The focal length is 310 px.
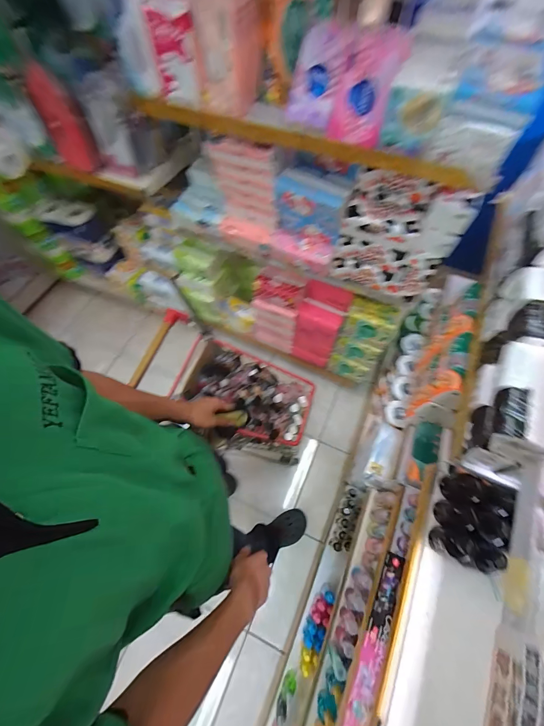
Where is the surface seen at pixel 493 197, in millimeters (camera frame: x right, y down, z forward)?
(703, -524, 970)

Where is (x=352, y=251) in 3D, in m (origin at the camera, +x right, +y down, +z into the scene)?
(0.242, -0.338, 0.922)

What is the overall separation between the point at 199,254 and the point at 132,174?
0.334 meters

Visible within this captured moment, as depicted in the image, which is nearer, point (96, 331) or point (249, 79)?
point (249, 79)

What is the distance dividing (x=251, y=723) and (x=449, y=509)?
1088mm

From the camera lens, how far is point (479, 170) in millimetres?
637

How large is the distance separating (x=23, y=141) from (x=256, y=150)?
0.847 metres

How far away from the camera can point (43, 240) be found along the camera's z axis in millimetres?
1491

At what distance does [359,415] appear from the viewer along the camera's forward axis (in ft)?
4.927

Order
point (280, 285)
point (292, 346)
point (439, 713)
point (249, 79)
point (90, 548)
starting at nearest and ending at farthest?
1. point (90, 548)
2. point (439, 713)
3. point (249, 79)
4. point (280, 285)
5. point (292, 346)

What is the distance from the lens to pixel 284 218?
93.7cm

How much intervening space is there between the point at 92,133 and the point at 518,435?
1.337m

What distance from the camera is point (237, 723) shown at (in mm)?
1018

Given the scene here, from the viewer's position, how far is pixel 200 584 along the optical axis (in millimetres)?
489

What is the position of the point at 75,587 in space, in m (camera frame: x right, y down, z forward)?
(-0.152, 0.174, 0.237)

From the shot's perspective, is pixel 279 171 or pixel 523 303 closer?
pixel 523 303

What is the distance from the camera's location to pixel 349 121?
0.655 m

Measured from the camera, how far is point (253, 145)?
0.777 metres

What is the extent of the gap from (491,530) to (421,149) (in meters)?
0.746

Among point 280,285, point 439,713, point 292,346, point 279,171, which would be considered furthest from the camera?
point 292,346

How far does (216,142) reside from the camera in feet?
2.712

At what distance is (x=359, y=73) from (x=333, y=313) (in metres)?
0.705
